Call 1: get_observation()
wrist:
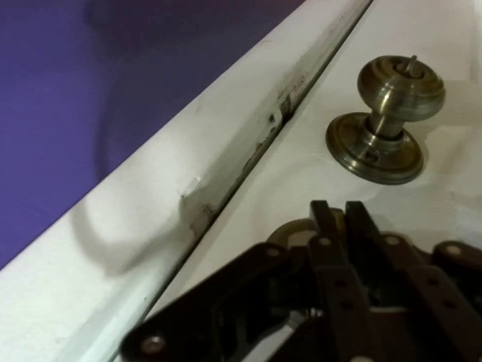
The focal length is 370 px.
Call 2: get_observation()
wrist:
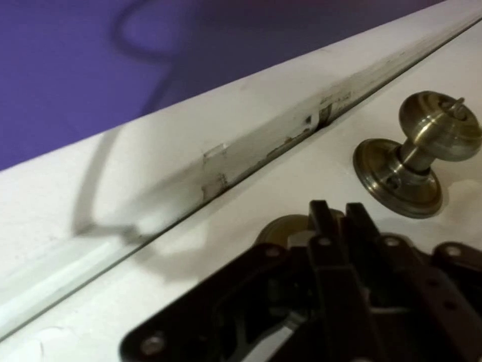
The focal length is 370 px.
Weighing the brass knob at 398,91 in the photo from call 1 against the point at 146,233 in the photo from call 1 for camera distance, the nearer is the point at 146,233 in the photo from call 1.
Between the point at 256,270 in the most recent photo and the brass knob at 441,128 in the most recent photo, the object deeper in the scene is the brass knob at 441,128 in the most recent photo.
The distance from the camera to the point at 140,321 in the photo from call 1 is 162 millimeters.
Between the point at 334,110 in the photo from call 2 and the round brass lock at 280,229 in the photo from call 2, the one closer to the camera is the round brass lock at 280,229 in the photo from call 2.
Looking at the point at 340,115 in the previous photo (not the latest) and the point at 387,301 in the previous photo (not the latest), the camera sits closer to the point at 387,301 in the previous photo (not the latest).
